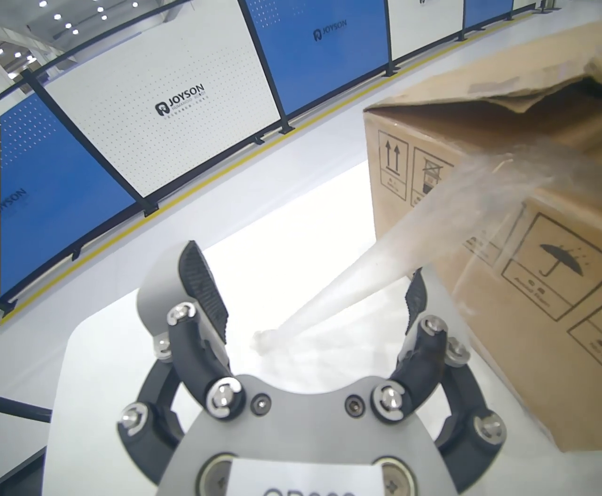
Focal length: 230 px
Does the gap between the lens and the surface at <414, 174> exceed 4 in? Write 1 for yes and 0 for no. 1
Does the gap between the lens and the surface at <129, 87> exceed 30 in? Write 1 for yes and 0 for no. 1
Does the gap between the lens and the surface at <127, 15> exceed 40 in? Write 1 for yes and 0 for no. 1
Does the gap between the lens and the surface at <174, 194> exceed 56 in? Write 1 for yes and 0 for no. 1
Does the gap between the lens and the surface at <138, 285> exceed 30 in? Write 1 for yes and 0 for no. 1
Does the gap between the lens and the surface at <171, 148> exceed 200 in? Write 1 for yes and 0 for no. 0
